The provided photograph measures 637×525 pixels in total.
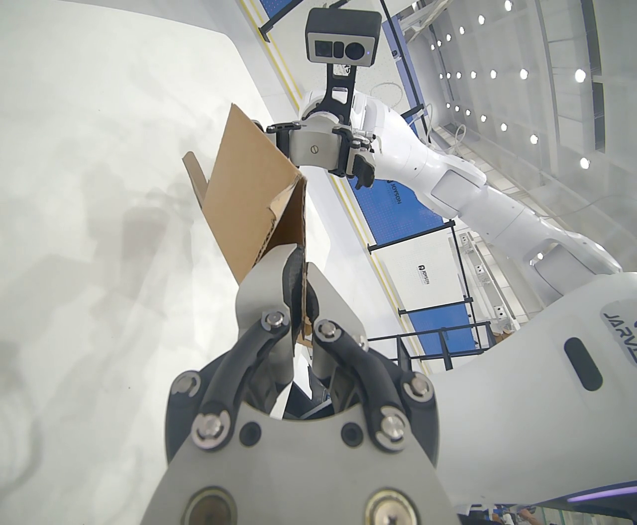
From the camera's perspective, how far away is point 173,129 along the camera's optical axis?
325 mm

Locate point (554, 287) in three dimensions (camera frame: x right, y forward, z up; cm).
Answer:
(45.6, 40.6, -3.7)

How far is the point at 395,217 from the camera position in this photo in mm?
3110

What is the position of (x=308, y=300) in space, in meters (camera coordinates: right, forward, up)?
(0.002, 0.112, -0.016)

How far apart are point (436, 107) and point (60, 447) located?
24.227 feet

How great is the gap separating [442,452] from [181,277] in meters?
0.453

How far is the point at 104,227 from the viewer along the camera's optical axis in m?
0.224

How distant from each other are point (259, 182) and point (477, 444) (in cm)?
44.1

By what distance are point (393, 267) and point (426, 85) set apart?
189.62 inches

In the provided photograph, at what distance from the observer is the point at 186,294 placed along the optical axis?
11.26 inches

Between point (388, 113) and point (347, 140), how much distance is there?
20.0 centimetres

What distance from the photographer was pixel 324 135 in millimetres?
246

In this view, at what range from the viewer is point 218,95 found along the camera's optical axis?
0.433 m

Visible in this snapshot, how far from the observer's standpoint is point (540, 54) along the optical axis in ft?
10.671

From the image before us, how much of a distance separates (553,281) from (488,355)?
0.194 metres

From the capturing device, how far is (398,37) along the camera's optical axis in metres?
2.150

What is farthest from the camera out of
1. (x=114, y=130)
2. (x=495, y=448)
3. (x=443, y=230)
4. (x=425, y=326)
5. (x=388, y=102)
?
(x=425, y=326)

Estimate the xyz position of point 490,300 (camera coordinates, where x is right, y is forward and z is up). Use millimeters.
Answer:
(3454, 4276, -616)

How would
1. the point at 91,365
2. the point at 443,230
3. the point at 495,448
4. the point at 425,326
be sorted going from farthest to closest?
1. the point at 425,326
2. the point at 443,230
3. the point at 495,448
4. the point at 91,365

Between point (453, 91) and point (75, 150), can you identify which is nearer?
point (75, 150)

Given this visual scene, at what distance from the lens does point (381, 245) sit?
11.032ft

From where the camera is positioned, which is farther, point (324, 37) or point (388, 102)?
point (388, 102)

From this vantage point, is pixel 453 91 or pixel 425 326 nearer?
pixel 425 326
